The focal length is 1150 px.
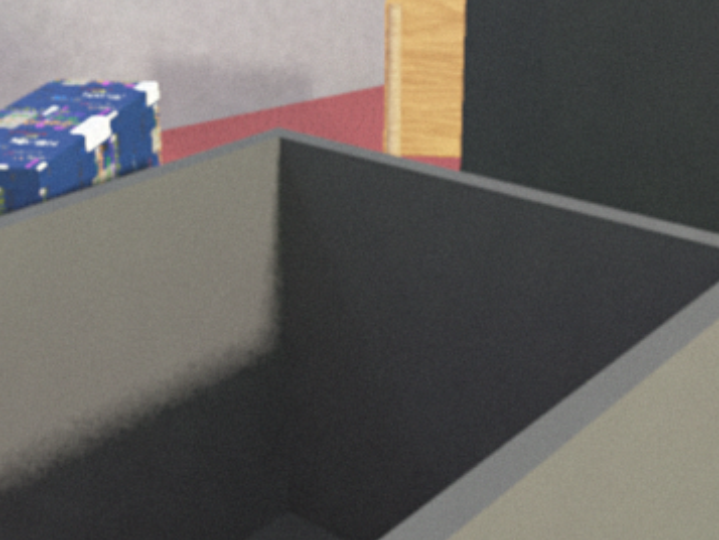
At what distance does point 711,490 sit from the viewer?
1.359 ft

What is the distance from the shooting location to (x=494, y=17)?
99.0cm

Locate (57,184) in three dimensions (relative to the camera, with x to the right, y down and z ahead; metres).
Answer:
(-0.141, -0.040, 0.533)

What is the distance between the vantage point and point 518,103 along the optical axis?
1001mm

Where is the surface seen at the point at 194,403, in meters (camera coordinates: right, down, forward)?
(-0.081, 0.065, 0.566)

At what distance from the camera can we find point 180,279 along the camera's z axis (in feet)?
1.756

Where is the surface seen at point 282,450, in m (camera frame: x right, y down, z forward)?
(-0.042, 0.097, 0.632)

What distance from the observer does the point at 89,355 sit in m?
0.504

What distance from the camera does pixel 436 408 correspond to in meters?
0.552

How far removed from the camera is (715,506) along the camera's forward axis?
422mm

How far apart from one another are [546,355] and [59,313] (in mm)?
208

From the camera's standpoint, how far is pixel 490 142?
103.4cm

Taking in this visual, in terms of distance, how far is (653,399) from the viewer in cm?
35.0

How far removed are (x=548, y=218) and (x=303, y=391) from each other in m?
0.191
